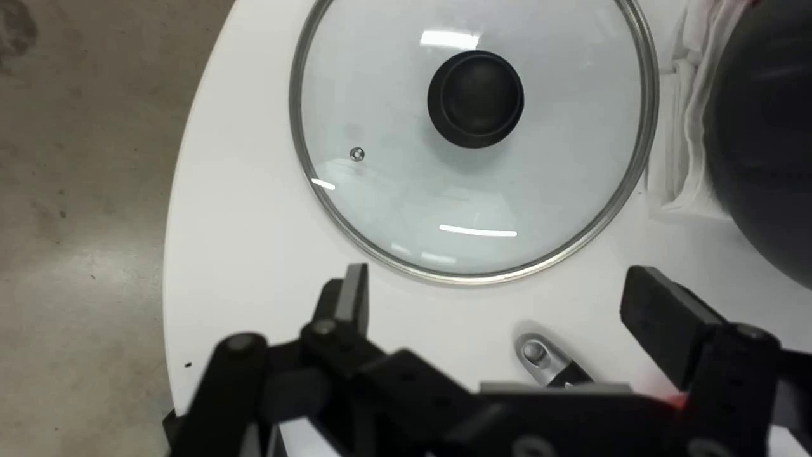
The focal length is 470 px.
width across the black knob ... 5.6 cm.
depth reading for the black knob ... 27.3 cm.
